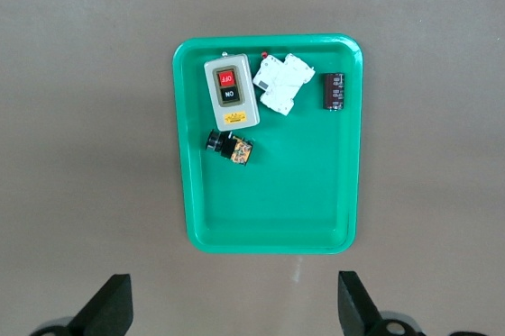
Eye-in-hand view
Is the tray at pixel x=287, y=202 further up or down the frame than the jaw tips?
up

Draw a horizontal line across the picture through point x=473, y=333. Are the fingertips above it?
yes

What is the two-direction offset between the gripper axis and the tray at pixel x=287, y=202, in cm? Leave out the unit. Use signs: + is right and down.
(5.5, 6.0)

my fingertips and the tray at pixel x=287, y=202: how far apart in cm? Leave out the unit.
39.8

